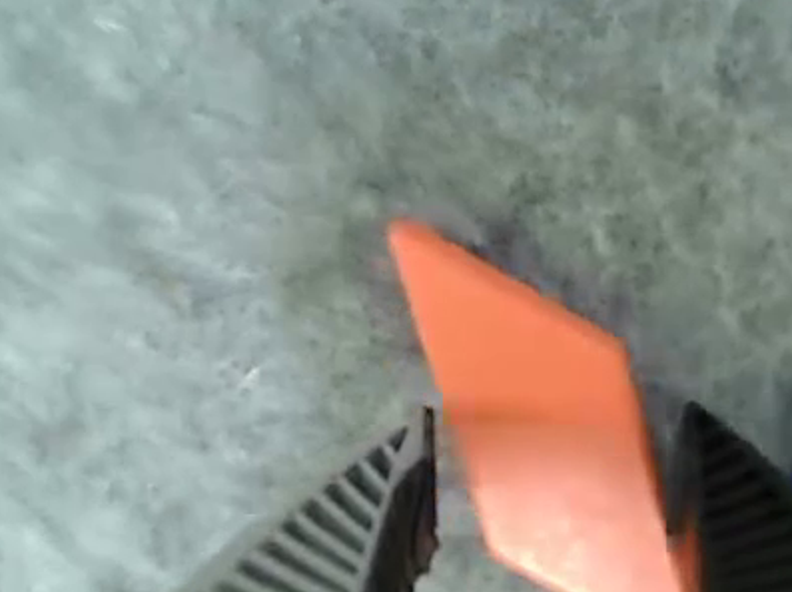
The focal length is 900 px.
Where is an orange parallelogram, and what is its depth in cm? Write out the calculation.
Pixel: (535, 387)
Edge pixels: (463, 463), (639, 406)
Apparent size = √((639 − 463)² + (463 − 406)²) = 185 px
True size ≈ 2.4 cm
Depth = focal length × true size / apparent size = 900 × 2.4 / 185 = 11.7 cm
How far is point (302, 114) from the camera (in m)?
0.117
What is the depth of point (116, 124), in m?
0.119
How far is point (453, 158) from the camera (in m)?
0.116
